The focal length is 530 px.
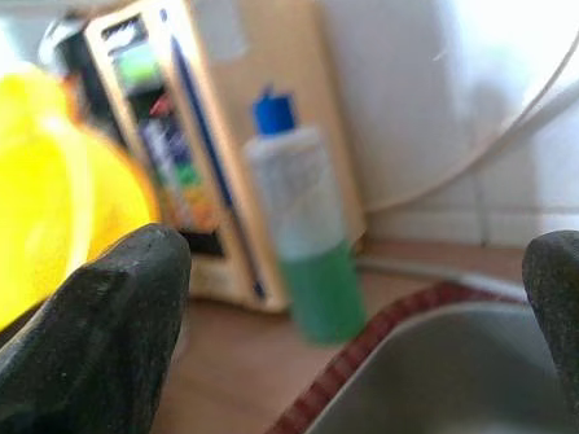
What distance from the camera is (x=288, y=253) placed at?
0.40 m

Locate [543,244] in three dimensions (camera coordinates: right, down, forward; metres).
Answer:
(0.046, 0.005, 0.092)

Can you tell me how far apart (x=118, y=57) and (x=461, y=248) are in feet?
1.19

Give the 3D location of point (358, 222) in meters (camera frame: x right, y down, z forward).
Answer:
(0.073, 0.006, 0.548)

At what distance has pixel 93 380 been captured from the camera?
0.202 feet

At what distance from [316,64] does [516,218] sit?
0.23 m

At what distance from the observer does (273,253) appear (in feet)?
1.39

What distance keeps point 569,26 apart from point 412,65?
0.14 m

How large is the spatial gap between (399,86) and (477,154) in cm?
10.0

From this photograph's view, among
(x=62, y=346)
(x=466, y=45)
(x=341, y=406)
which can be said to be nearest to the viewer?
(x=62, y=346)

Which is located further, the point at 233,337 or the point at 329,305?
the point at 233,337

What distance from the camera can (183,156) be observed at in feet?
1.44

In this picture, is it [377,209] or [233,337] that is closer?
[233,337]

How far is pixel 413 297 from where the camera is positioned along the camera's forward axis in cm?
45.9

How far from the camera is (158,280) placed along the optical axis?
84mm

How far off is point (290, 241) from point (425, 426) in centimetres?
21.3

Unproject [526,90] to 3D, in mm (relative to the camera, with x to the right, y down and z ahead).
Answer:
(198, -106, 423)

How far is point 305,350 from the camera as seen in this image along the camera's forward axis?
16.89 inches

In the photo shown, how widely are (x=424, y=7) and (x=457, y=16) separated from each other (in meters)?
0.03

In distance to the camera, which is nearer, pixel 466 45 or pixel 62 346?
pixel 62 346

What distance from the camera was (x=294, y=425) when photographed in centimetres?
35.7

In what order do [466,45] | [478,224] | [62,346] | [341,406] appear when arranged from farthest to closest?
[478,224], [466,45], [341,406], [62,346]

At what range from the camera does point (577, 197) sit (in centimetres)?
43.3
